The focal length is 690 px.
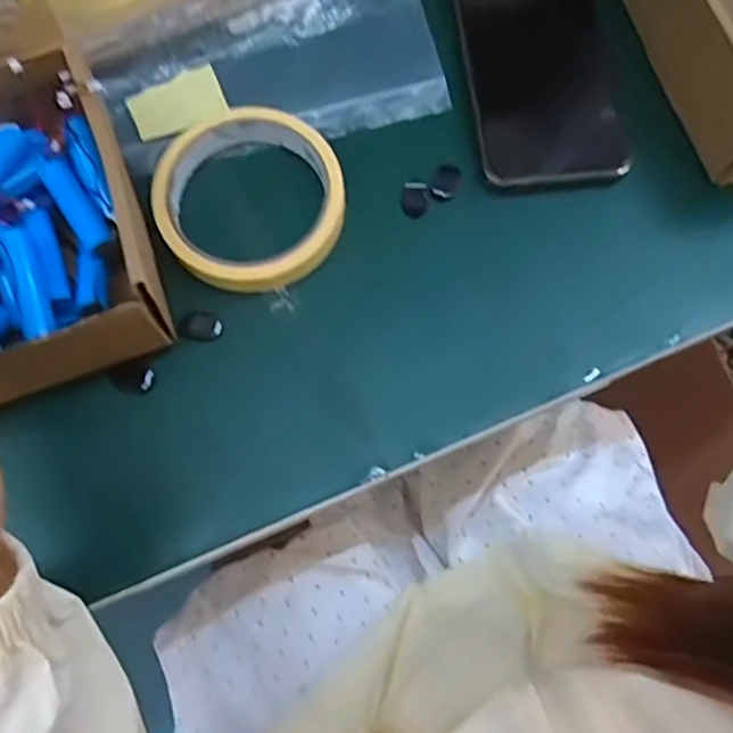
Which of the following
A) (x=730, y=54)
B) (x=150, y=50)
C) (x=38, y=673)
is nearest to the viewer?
(x=38, y=673)

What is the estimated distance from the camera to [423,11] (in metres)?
0.388

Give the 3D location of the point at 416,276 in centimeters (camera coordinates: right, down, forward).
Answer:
(2.5, -4.6, 35.4)

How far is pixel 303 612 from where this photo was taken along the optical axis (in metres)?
0.422

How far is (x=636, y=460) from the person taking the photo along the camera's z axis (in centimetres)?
50.1

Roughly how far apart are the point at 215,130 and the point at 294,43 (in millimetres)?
77

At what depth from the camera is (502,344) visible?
346 millimetres

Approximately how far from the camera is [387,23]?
38.9 cm

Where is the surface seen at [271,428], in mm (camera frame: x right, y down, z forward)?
(-47, 31, 344)

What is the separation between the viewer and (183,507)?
13.82 inches

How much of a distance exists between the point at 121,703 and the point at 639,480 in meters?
0.365

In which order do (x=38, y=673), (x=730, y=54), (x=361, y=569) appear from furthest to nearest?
1. (x=361, y=569)
2. (x=730, y=54)
3. (x=38, y=673)

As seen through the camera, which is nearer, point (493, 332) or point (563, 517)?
point (493, 332)

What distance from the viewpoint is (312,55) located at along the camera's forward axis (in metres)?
0.385

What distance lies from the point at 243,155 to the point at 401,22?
4.68 inches

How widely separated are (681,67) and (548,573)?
301 millimetres

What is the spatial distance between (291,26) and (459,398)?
0.229m

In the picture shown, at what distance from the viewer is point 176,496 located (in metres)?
0.350

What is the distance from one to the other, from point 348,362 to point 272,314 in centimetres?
4.4

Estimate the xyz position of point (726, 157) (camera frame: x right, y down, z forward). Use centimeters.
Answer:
(18.3, -10.6, 35.2)

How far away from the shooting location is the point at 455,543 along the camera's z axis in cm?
46.5

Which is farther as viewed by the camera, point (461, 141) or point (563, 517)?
point (563, 517)

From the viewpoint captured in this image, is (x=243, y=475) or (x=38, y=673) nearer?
(x=38, y=673)
